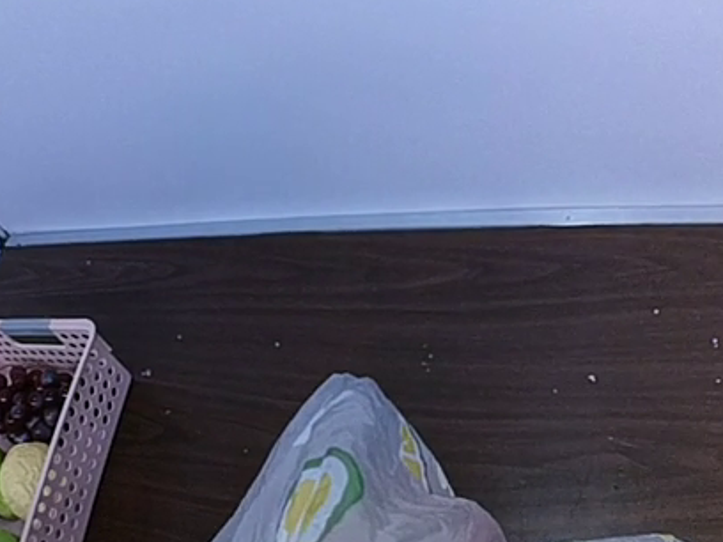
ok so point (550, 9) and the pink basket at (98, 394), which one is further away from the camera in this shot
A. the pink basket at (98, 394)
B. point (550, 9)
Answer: A.
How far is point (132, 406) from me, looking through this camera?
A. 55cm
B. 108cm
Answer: A.
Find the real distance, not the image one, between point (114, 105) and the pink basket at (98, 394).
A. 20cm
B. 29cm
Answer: B.
